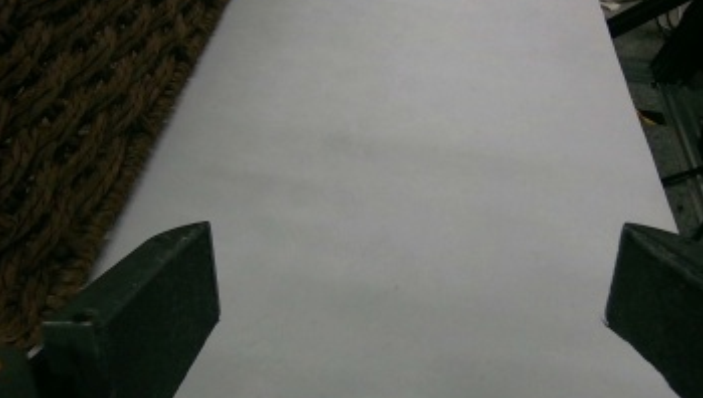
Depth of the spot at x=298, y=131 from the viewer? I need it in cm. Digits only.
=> 17.9
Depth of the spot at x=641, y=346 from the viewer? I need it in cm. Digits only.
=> 7.5
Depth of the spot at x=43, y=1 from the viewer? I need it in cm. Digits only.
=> 11.8
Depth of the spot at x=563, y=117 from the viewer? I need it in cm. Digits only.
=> 18.7
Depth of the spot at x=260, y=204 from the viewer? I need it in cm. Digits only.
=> 15.8
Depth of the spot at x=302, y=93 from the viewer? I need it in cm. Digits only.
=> 19.3
